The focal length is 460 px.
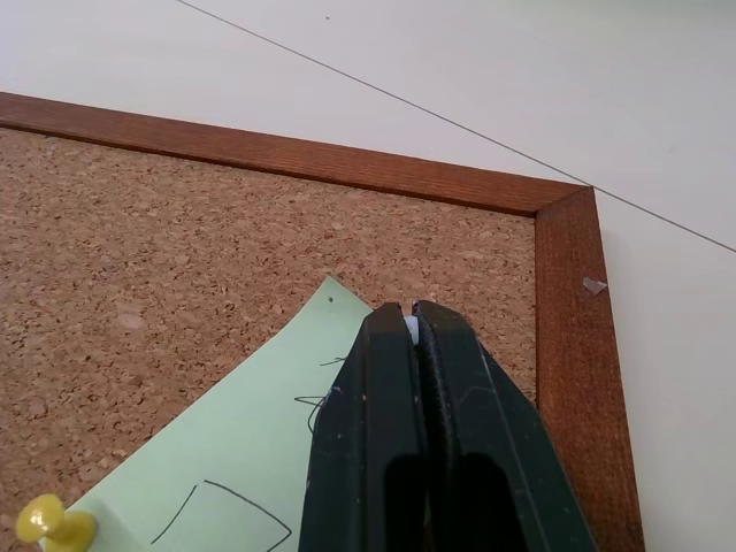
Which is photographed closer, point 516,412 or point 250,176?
point 516,412

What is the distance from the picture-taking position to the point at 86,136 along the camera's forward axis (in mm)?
152

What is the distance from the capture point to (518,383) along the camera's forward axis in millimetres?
100

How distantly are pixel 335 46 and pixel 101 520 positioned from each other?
8.78 inches

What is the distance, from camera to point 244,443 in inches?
3.50

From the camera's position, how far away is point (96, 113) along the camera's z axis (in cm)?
16.0

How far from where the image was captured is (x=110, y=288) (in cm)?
11.2

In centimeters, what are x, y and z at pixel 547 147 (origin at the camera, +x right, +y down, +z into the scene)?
(7.2, -5.1, 17.3)

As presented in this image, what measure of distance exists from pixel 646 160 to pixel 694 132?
0.117ft

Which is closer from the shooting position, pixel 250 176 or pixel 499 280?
pixel 499 280

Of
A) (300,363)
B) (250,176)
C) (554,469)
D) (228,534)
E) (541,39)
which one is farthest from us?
(541,39)

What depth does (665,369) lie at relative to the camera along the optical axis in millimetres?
110

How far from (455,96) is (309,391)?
155mm

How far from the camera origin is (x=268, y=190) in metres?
0.139

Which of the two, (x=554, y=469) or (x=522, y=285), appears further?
(x=522, y=285)

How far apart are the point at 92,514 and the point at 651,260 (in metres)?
0.154

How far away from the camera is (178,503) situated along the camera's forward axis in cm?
8.1

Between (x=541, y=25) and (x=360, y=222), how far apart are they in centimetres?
20.6

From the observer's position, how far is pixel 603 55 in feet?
0.753

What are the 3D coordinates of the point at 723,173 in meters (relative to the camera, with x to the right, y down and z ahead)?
(0.134, -0.039, 0.165)

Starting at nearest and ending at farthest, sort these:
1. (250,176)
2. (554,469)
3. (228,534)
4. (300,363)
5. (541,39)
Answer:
(554,469)
(228,534)
(300,363)
(250,176)
(541,39)

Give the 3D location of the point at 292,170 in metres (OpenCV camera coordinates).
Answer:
(-0.022, -0.034, 0.142)

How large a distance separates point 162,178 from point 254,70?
9.6 cm
